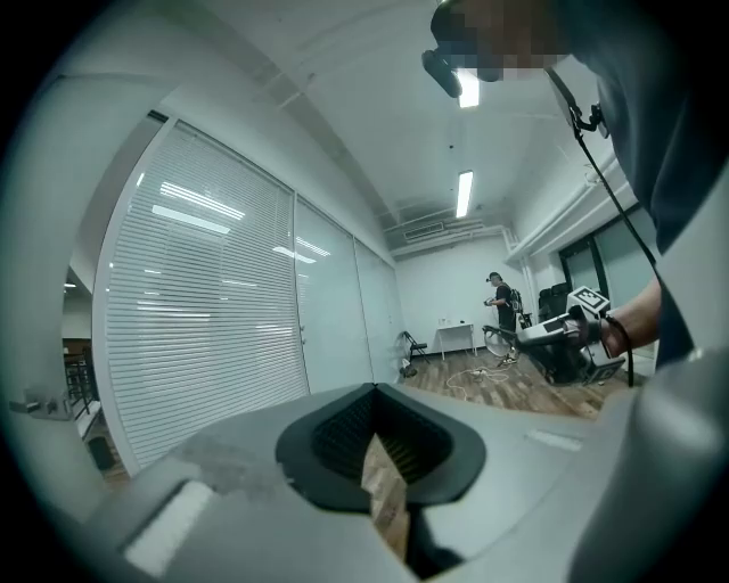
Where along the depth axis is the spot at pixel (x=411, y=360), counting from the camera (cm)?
393.8 centimeters

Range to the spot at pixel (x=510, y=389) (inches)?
63.0 inches

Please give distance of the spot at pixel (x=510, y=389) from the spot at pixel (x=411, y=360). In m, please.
2.484 meters

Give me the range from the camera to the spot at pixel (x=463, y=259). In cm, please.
394.2 centimeters

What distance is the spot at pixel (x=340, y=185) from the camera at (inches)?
93.1 inches

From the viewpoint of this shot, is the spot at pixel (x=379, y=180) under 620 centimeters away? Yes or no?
yes

